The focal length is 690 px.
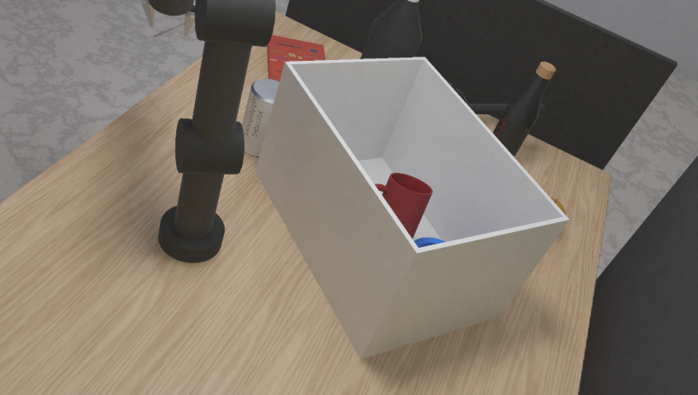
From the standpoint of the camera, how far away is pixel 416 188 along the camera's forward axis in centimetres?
104.1

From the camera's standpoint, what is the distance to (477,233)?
108.1 cm

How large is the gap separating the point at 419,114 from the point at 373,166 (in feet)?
0.460

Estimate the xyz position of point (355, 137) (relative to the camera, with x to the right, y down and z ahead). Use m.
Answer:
(0.012, -0.104, 1.200)

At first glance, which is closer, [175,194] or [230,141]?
[230,141]

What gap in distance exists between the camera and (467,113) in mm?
1064

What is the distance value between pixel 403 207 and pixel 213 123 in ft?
1.005

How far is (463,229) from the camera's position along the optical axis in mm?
1108

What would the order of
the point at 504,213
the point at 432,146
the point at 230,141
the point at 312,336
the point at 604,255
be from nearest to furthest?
the point at 230,141 → the point at 312,336 → the point at 504,213 → the point at 432,146 → the point at 604,255

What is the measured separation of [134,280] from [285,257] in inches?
8.72

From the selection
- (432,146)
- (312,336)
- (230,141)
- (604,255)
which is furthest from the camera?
(604,255)

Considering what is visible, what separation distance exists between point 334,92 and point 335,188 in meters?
0.222

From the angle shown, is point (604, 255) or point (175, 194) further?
point (604, 255)

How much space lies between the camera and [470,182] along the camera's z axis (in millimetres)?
1080

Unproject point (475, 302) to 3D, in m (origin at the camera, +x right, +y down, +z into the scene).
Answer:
(0.180, 0.150, 0.983)

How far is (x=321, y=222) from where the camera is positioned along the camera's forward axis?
0.980 metres

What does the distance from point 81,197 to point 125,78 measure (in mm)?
1386

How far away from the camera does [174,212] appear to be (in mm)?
984

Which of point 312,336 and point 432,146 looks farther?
point 432,146

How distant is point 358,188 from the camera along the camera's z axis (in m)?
0.884

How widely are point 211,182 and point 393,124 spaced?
0.429 meters

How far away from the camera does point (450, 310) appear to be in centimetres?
96.3

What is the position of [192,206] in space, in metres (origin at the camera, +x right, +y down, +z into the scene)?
(-0.209, 0.013, 0.921)
